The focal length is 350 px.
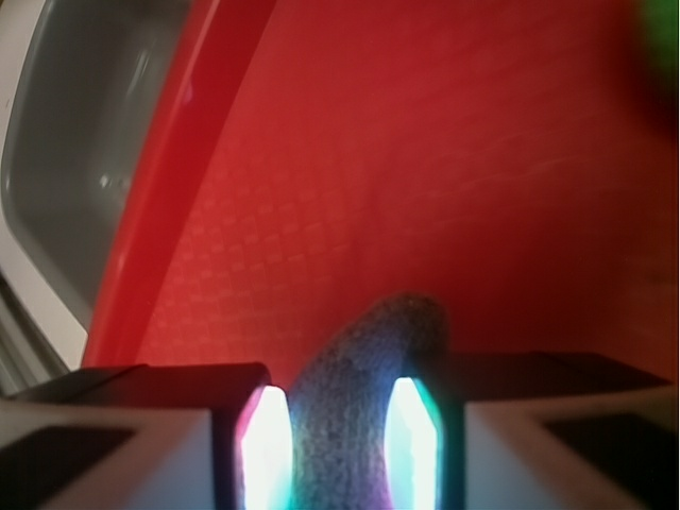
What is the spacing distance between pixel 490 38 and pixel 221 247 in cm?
10.2

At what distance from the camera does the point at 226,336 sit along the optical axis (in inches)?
5.11

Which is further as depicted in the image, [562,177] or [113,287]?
[113,287]

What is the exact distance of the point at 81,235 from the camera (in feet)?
0.769

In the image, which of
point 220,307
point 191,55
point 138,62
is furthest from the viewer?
point 138,62

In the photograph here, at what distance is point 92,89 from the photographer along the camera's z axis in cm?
21.5

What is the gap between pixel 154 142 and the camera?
110 millimetres

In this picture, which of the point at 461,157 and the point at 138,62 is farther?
the point at 138,62

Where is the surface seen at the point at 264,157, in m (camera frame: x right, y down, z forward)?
(-0.019, -0.033, 0.113)

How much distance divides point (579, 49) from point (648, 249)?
0.050 m

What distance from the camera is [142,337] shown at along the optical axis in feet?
0.479

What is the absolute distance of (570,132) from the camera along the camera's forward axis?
0.079 meters

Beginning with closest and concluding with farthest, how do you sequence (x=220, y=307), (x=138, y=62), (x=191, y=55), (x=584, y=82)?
(x=584, y=82) → (x=191, y=55) → (x=220, y=307) → (x=138, y=62)

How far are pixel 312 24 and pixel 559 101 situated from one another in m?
0.070

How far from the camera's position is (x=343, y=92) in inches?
3.91

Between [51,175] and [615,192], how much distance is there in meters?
0.310

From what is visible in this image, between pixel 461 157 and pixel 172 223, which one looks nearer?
pixel 461 157

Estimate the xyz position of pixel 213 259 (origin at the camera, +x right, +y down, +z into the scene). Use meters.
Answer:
(-0.040, 0.000, 0.127)

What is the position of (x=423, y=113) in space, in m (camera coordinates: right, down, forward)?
(0.026, -0.039, 0.091)

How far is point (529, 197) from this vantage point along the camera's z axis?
0.085 metres

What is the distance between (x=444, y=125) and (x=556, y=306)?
0.054 meters

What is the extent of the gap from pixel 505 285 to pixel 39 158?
0.294 m

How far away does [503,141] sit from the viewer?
8.5 centimetres
